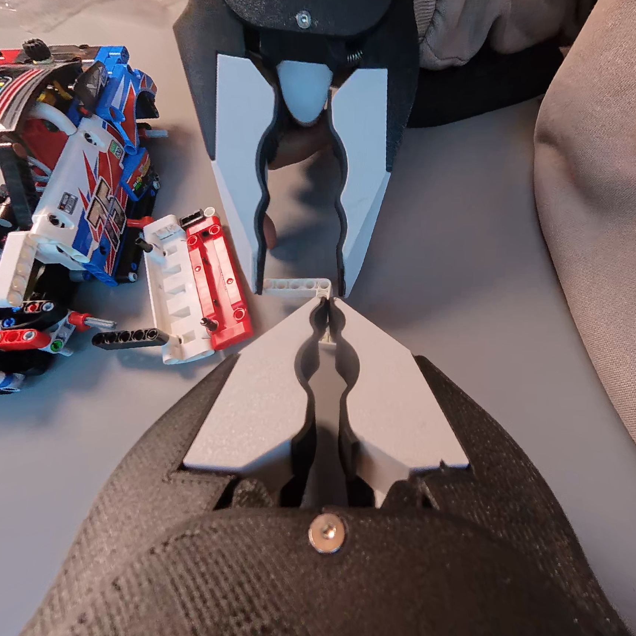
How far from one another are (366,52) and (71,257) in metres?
0.18

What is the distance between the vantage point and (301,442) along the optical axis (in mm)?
69

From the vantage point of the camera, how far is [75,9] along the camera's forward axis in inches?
14.28

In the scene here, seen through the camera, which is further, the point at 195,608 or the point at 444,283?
the point at 444,283

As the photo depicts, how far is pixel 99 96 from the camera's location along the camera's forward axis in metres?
0.20

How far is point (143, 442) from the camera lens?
0.227 ft

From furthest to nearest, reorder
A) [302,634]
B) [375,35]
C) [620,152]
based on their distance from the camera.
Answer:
[620,152]
[375,35]
[302,634]

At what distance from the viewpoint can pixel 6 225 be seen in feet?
0.51

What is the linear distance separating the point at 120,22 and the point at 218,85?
1.165 ft

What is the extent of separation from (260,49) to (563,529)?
0.18 metres

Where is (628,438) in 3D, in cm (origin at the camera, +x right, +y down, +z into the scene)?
(15.2, 5.9, 13.8)

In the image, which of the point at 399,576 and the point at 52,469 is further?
the point at 52,469

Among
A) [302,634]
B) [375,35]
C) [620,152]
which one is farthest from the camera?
[620,152]

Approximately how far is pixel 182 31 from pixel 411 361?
0.16 metres

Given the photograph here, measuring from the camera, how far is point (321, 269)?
0.19 metres

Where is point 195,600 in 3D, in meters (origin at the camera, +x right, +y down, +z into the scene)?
(-0.017, 0.040, 0.042)

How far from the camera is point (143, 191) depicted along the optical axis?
218 millimetres

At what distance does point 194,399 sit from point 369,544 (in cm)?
5.5

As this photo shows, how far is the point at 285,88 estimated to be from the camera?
15.4cm

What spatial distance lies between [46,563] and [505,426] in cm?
21.7

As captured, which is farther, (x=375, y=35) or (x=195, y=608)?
(x=375, y=35)

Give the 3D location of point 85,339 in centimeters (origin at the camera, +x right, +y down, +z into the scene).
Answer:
(-13.3, 1.3, 17.8)

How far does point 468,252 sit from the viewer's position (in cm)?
19.2
